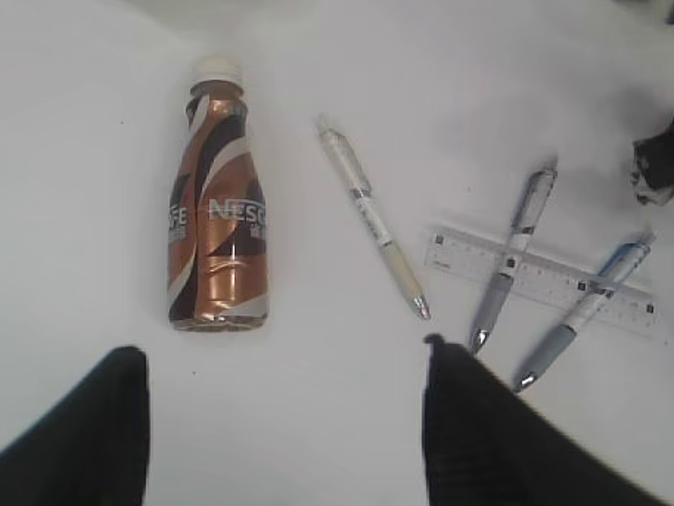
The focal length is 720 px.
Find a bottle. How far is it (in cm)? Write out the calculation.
Position in the image: (217, 201)
Endpoints: (218, 58), (218, 331)
Apparent size = 331 - 58 = 273 px
Real size ≈ 16.4 cm
Depth = focal length · real size / apparent size = 720 · 16.4 / 273 = 43.3 cm
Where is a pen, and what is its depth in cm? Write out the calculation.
Position in the image: (338, 148)
Endpoints: (321, 117), (429, 319)
Apparent size = √((429 - 321)² + (319 - 117)²) = 229 px
Real size ≈ 14.9 cm
Depth = focal length · real size / apparent size = 720 · 14.9 / 229 = 46.8 cm
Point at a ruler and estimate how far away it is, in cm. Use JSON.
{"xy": [547, 282], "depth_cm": 47.7}
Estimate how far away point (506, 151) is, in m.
0.503
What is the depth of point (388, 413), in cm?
45.2
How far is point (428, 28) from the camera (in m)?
0.512
